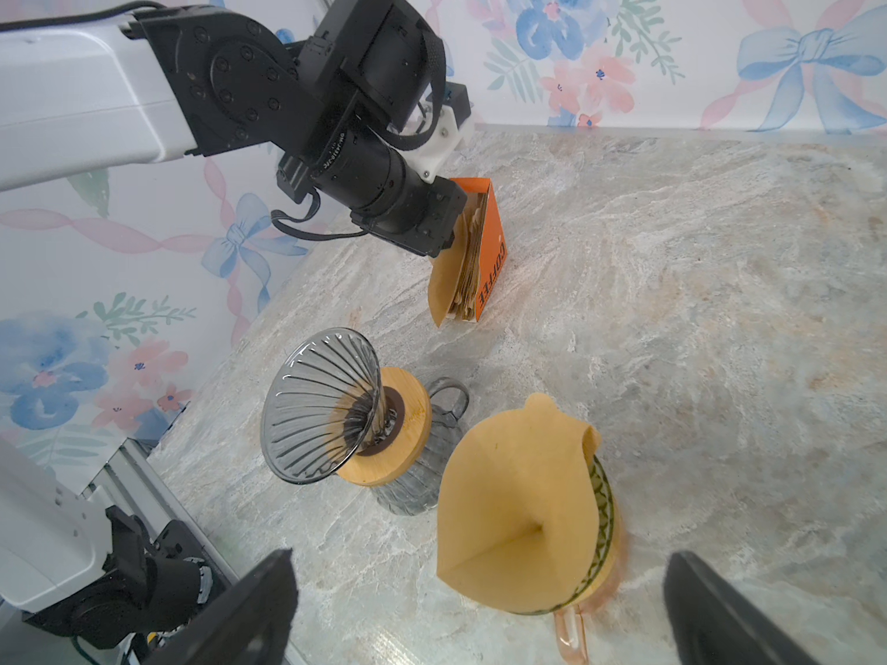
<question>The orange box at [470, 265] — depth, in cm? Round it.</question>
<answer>I'd estimate 47 centimeters.</answer>
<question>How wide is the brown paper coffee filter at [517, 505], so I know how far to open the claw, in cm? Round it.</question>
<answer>I'd put it at 9 centimeters.</answer>
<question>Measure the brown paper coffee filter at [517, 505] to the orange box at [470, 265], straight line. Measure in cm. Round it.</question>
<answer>Approximately 29 centimeters.</answer>
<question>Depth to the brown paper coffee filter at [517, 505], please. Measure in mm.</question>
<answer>253 millimeters, roughly.</answer>
